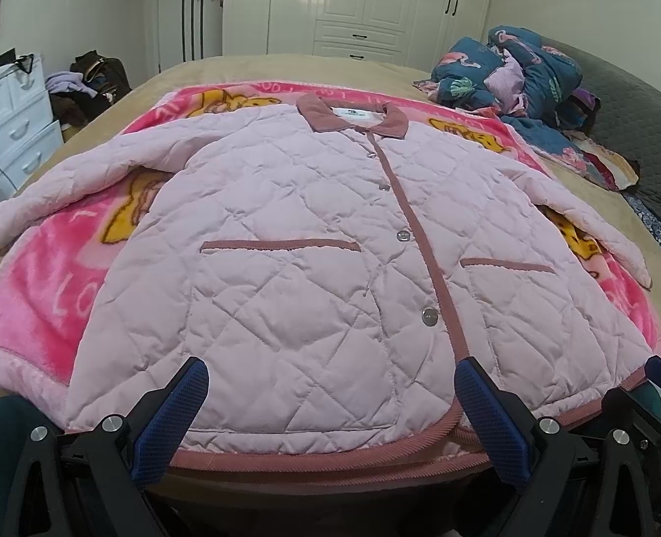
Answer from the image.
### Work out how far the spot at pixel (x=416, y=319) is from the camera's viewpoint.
The depth is 231mm.

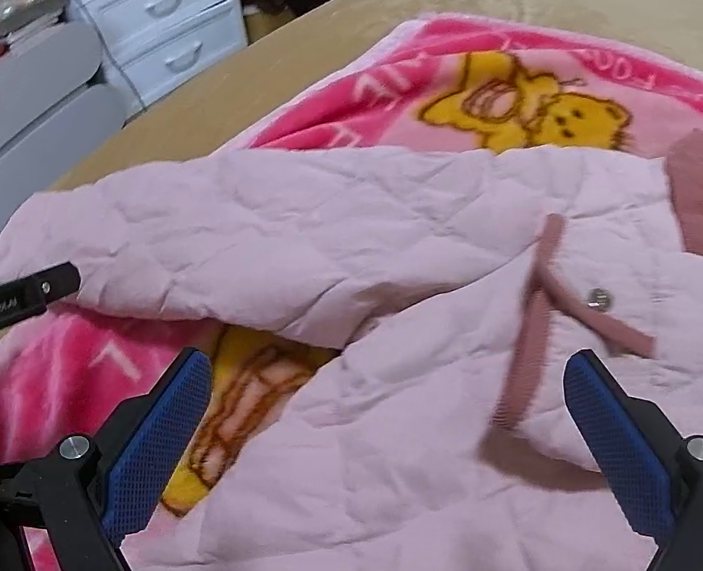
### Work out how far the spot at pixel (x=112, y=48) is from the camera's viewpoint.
The depth is 998mm.

